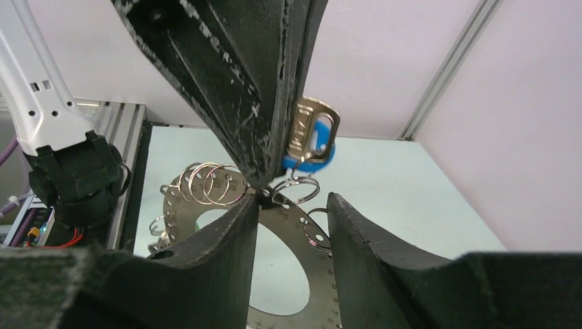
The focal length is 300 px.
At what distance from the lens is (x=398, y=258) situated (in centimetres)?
6.9

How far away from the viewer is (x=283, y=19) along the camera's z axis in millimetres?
92

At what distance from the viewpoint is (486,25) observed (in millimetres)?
676

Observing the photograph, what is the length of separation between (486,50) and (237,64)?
775 millimetres

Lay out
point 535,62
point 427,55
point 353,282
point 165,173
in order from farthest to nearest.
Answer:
point 427,55 > point 535,62 > point 165,173 > point 353,282

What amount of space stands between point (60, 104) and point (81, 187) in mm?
96

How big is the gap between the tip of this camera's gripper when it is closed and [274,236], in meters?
0.361

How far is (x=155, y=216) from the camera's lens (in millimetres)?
466

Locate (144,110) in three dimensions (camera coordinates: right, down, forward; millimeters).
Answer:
(-332, -124, 655)

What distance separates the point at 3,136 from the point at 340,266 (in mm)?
653

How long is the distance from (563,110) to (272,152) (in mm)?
664

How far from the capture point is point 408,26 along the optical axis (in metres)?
0.676

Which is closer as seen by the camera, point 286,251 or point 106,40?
point 286,251

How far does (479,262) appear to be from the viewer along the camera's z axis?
3.4 cm

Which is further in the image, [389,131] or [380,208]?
[389,131]

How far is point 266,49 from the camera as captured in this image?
0.323 feet

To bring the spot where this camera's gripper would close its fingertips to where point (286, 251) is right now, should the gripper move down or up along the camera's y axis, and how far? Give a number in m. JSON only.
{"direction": "down", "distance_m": 0.123}

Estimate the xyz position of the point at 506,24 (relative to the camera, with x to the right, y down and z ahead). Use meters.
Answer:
(0.464, -0.309, 0.636)

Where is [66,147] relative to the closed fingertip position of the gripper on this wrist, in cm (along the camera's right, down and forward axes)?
(-25.9, -3.8, 18.4)

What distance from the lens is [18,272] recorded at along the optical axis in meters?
0.033

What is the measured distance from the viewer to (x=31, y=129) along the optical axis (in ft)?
1.005

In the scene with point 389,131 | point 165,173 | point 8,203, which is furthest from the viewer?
point 389,131

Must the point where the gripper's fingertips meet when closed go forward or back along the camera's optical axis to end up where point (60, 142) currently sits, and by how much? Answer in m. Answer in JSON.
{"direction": "forward", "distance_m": 0.177}

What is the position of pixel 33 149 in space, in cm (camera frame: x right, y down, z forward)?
(-27.6, -1.8, 31.0)

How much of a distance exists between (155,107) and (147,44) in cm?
63.6

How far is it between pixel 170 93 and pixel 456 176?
0.718 metres
